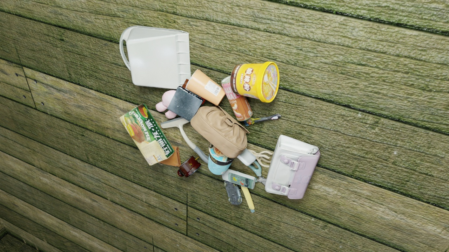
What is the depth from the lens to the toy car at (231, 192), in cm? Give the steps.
Edge pixels: (230, 182), (236, 205)
Actual size parallel to the image plane: about 9.8 cm
Size in the image = sqrt((236 - 230)^2 + (205 - 182)^2) = 24 px
Focal length: about 320 px
Depth = focal length * actual size / size in the image = 320 * 9.8 / 24 = 130.7 cm
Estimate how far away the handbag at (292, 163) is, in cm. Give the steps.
Edge pixels: (300, 141), (283, 195)
Actual size parallel to the image plane: about 19.4 cm
Size in the image = sqrt((300 - 283)^2 + (195 - 141)^2) = 57 px
Depth = focal length * actual size / size in the image = 320 * 19.4 / 57 = 108.9 cm
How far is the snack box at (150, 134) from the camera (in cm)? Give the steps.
Edge pixels: (130, 110), (163, 160)
Actual size parallel to the image plane: about 24.5 cm
Size in the image = sqrt((163 - 130)^2 + (160 - 110)^2) = 60 px
Depth = focal length * actual size / size in the image = 320 * 24.5 / 60 = 130.7 cm
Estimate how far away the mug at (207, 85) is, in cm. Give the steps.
Edge pixels: (190, 78), (222, 98)
Actual size parallel to the image plane: about 12.8 cm
Size in the image = sqrt((222 - 190)^2 + (98 - 78)^2) = 38 px
Depth = focal length * actual size / size in the image = 320 * 12.8 / 38 = 107.8 cm
